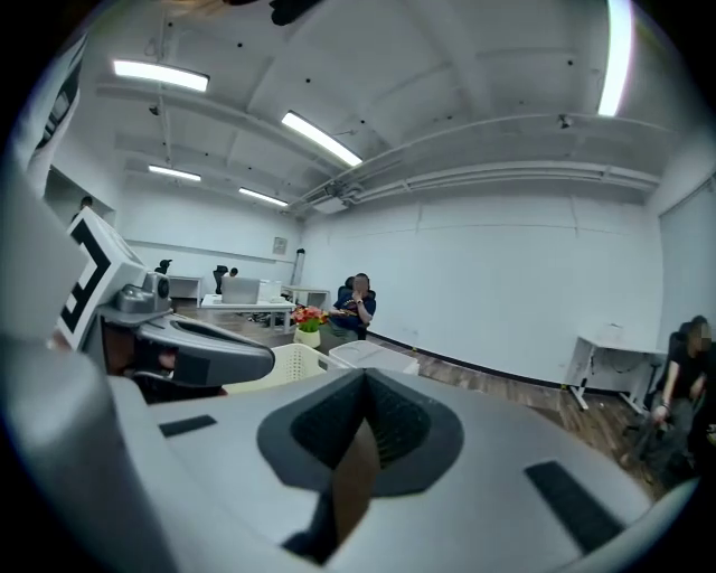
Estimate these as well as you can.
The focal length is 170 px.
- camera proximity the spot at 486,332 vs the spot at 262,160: the spot at 486,332
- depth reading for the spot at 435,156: 2.35 m
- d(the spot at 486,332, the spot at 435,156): 2.94 m
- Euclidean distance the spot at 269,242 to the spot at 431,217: 4.76 m
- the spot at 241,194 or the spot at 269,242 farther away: the spot at 269,242
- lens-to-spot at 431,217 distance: 2.68 m
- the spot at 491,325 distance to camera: 1.98 m
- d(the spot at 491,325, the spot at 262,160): 5.19 m
